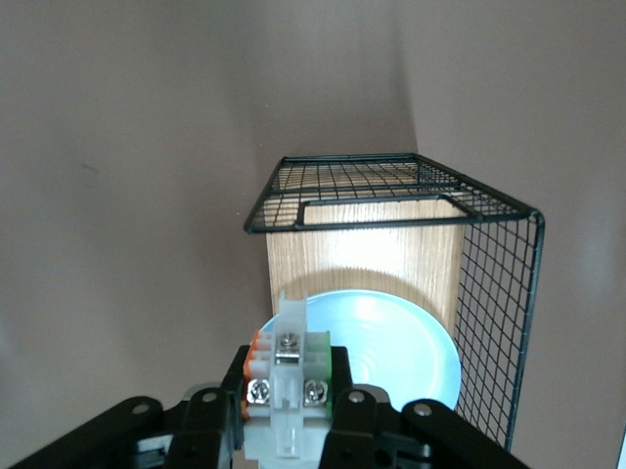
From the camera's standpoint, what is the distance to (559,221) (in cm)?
45.7

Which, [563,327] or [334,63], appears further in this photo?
[563,327]

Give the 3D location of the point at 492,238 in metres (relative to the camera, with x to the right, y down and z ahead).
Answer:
(0.198, 0.000, 0.424)

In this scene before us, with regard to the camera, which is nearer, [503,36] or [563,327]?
[503,36]

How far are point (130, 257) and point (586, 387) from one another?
0.650 m

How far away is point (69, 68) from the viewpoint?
1.307 feet

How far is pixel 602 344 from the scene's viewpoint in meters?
0.515

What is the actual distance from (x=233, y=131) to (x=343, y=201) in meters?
0.228

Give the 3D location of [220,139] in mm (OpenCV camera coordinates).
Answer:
(-107, -111, 422)

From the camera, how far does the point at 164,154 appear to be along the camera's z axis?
427 mm

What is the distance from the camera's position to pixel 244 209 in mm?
448

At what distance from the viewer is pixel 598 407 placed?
0.552 m

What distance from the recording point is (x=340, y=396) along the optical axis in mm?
119

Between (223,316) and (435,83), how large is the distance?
377 millimetres

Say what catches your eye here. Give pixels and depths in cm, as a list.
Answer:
- button (286, 388): 12.5 cm
- plate (391, 342): 31.8 cm

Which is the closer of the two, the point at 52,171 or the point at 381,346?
the point at 381,346

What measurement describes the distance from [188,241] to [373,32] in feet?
1.028

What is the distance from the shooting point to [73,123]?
41.6 cm
